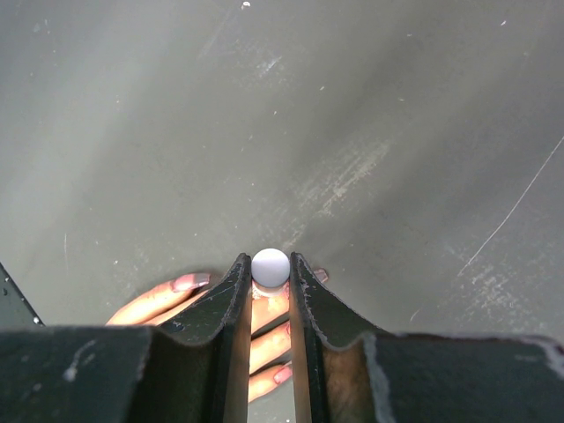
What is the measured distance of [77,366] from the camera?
0.104ft

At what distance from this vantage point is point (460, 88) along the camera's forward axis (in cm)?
15.2

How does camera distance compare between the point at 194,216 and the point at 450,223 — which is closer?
the point at 450,223

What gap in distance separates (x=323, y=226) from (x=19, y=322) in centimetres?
27.8

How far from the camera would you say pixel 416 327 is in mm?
171

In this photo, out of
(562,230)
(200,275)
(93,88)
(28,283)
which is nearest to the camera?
(562,230)

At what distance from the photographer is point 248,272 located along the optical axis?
120 millimetres

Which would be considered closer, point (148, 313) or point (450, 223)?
point (450, 223)

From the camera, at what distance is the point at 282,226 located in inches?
7.52

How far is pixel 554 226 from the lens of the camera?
145mm

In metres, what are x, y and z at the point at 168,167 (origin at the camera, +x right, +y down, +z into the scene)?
(-0.070, -0.029, 0.214)

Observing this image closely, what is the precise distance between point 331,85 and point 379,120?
3.0cm

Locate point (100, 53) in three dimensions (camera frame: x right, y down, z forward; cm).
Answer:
(-11.9, -10.6, 22.4)

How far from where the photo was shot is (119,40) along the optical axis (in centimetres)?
21.7

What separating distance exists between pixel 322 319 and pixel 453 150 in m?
0.115

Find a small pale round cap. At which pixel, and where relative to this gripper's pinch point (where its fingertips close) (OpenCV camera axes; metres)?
(270, 267), offset (-0.001, 0.000, -0.016)

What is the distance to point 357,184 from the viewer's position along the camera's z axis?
6.83 inches

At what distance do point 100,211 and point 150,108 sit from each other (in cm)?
8.2
